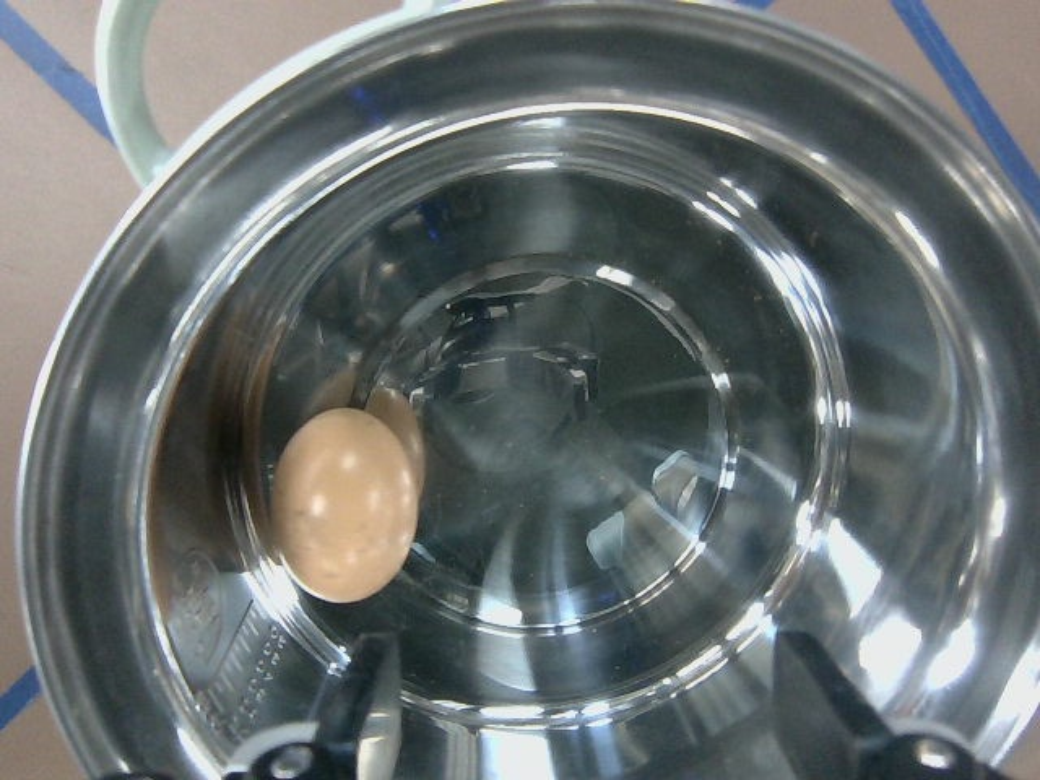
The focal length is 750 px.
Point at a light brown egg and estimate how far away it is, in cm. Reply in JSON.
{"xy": [345, 506], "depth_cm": 22.8}
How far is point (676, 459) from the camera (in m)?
0.275
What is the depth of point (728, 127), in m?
0.165
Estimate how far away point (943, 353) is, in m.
0.198
